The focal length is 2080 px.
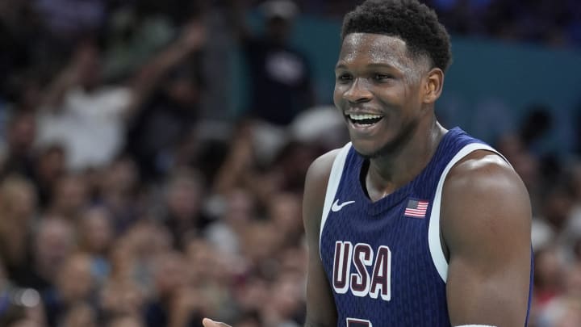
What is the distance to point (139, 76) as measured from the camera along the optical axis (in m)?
17.9

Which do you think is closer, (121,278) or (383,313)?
(383,313)

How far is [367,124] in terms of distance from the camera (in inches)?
243

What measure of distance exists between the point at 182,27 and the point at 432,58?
12.9m

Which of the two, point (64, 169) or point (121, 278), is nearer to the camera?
point (121, 278)

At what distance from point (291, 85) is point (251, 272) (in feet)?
13.6

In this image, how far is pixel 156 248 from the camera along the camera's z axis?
14.5 m

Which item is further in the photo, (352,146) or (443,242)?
(352,146)

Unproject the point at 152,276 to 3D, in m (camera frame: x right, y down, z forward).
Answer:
(-0.93, 0.76, 14.06)

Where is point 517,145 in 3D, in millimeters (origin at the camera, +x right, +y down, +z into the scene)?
(2168, -169, 19875)

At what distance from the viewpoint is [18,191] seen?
14.0 metres

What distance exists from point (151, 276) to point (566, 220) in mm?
6152

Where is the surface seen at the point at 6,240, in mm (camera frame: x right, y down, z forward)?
(-1858, 502, 13641)

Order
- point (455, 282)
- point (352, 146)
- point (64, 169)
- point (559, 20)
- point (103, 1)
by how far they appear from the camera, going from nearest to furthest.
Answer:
1. point (455, 282)
2. point (352, 146)
3. point (64, 169)
4. point (103, 1)
5. point (559, 20)

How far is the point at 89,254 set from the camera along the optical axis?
14055 millimetres

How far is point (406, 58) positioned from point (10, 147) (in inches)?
391

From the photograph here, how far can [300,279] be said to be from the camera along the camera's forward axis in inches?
578

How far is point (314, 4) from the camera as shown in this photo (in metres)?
22.7

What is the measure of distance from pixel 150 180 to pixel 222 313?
362cm

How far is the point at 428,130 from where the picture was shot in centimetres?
639

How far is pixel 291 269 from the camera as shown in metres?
14.8

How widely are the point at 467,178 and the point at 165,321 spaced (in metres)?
7.51

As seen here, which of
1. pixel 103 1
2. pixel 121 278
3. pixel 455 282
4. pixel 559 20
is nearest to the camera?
pixel 455 282
